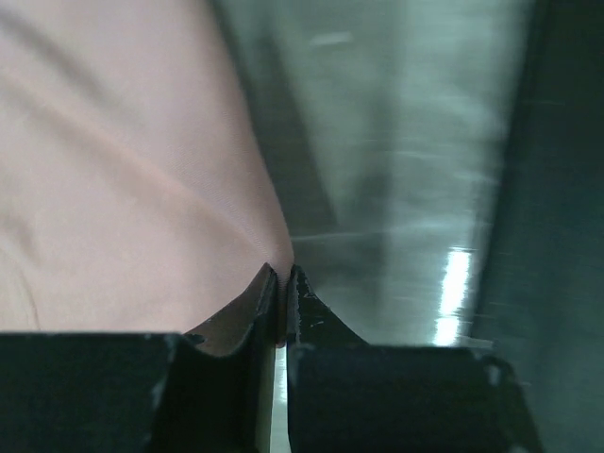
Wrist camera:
Work out how far the spot at column 50, row 42 is from the spot at column 228, row 75. [meters] A rough figure will do.
=> ~0.09 metres
Using depth, how far is the spot at column 72, row 239 from the spot at column 453, row 100? [meters] A rough figure will do.
=> ~0.20 metres
Distance of the spot at column 428, row 338 relative to the spot at column 159, row 407? [meters] A rough figure will do.
=> ~0.16 metres
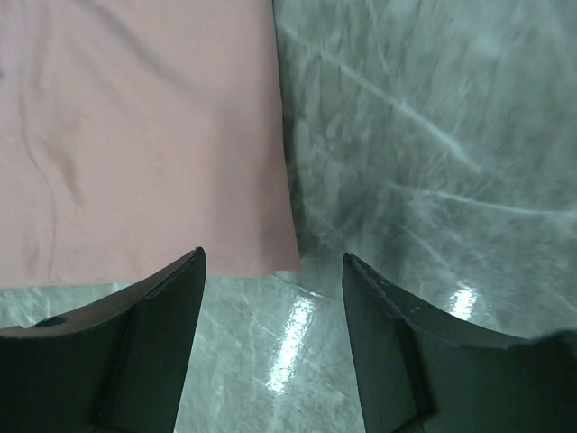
Work out how far the spot at column 271, row 309 is from the spot at column 105, row 241. [meters] A rough figure will do.
=> ~0.14 metres
Using depth, how far is the spot at column 405, row 187 from the spot at column 288, row 174? [meters] A rough figure will do.
=> ~0.07 metres
Distance of the spot at column 136, row 234 relative to the spot at column 552, row 103? [meters] A rough figure will do.
=> ~0.27 metres
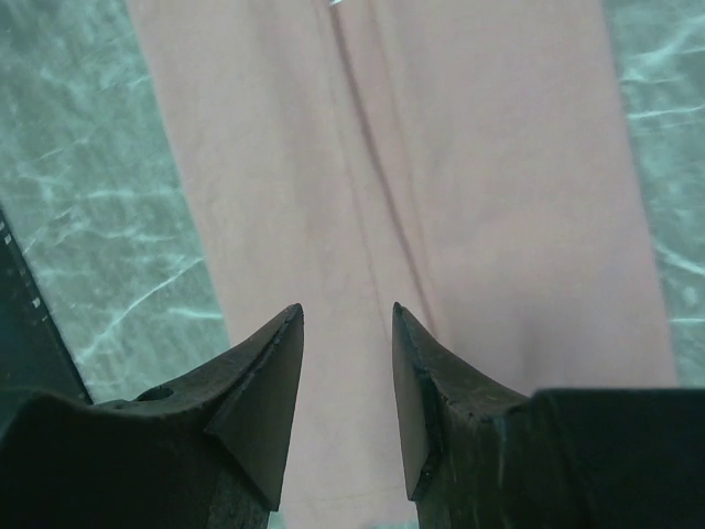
Work out how far the spot at column 153, row 160 is from the spot at column 125, row 382. [meters] A rough figure will do.
=> ~0.16 metres
Using depth, how far is the spot at column 340, row 362 from the spot at column 652, row 90? [meters] A rough figure will do.
=> ~0.21 metres
Distance of the spot at column 608, row 142 relative to the spot at column 440, row 214? [meters] A rough figure will do.
=> ~0.08 metres
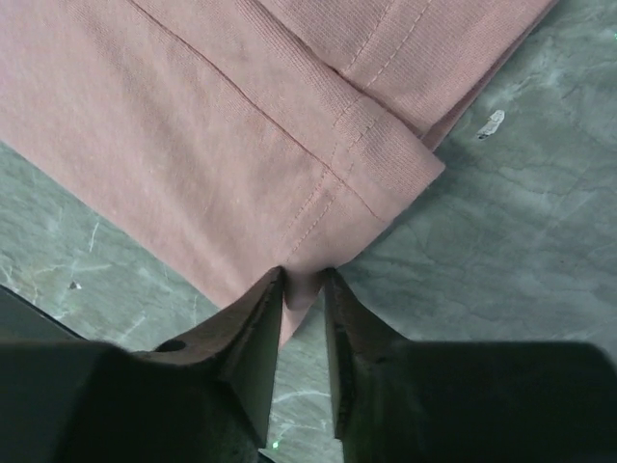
Work out how far the spot at column 402, row 106 is from the spot at column 369, row 248. [meters] A rough figure will do.
=> ~0.06 metres
Using depth, how far is the spot at column 63, row 214 from the spot at column 366, row 123? [meters] A rough figure will do.
=> ~0.19 metres
Distance of the spot at column 98, row 304 relative to the spot at column 60, row 231? [meters] A rough figure will do.
=> ~0.06 metres
